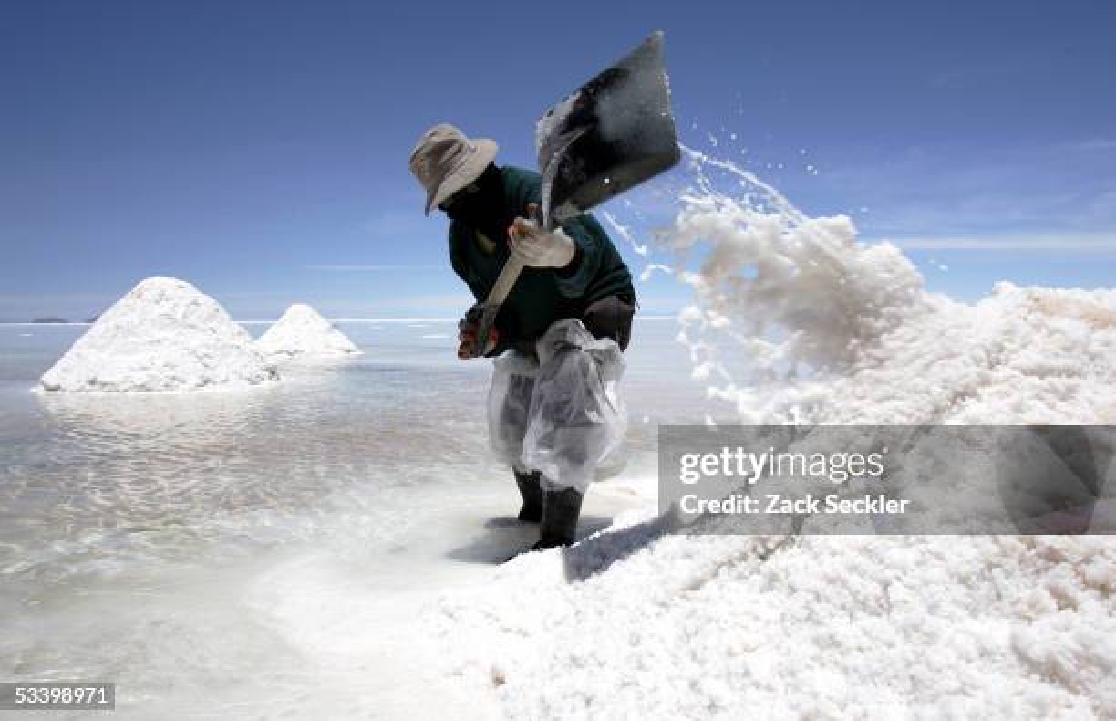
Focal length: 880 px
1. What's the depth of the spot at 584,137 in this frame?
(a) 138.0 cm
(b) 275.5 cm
b
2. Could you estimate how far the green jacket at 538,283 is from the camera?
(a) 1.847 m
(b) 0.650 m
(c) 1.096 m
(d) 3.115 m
d
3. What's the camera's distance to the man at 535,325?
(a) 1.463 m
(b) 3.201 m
b
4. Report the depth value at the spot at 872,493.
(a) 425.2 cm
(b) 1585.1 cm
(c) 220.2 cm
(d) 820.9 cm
c
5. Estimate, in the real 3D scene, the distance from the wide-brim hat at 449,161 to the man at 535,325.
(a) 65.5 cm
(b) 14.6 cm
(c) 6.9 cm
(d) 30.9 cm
a
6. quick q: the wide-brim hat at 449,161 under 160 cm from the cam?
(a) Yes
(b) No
b
